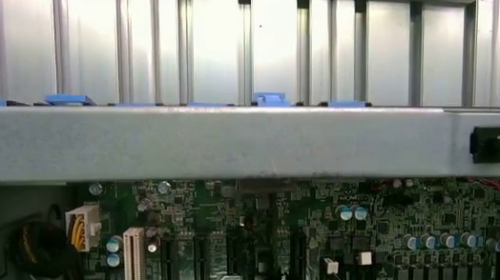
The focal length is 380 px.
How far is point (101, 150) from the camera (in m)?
0.084
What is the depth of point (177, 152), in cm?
8.6
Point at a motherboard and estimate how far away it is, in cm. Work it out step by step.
Location: (401, 251)
Edge pixels: (84, 262), (494, 268)
Size in the image = sqrt((494 - 84)**2 + (268 - 262)**2) = 410 px
Actual size ~ 27.3 cm
Depth = focal length * actual size / size in the image = 380 * 27.3 / 410 = 25.3 cm
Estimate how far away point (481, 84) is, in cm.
26.7
